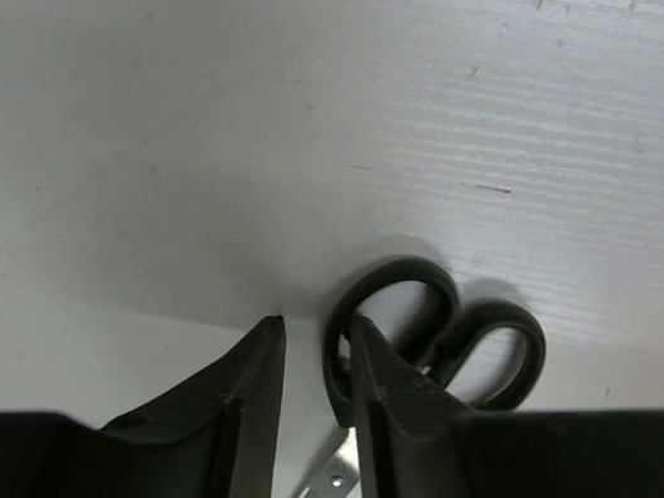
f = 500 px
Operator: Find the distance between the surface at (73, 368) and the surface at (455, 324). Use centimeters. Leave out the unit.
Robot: 12.0
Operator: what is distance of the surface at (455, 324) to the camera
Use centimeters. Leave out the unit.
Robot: 14.2
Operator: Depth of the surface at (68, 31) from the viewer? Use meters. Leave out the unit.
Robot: 0.116
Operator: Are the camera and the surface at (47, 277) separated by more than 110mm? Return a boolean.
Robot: true
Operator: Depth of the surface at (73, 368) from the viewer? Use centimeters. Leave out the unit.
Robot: 15.7
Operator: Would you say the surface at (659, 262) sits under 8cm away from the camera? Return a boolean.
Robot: false
